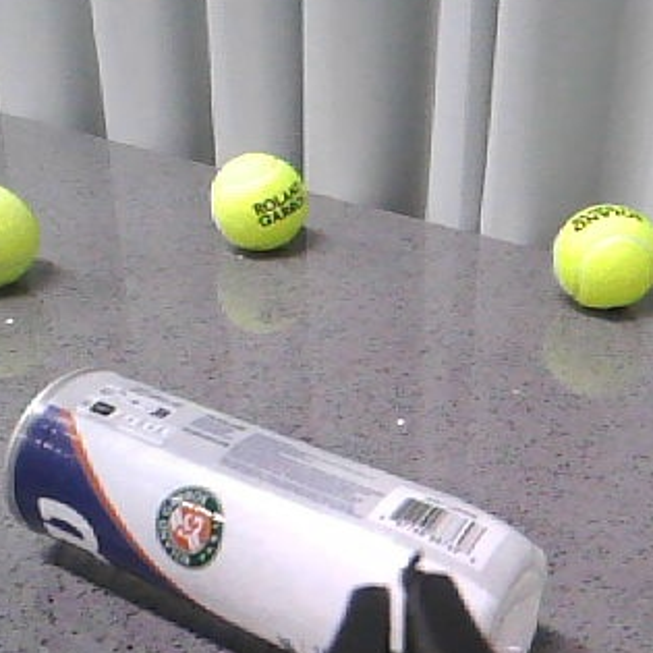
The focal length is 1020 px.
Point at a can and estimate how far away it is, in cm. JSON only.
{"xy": [247, 519], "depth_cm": 35.3}
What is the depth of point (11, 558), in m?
0.434
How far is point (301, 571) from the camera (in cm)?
34.0
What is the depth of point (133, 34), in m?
0.888
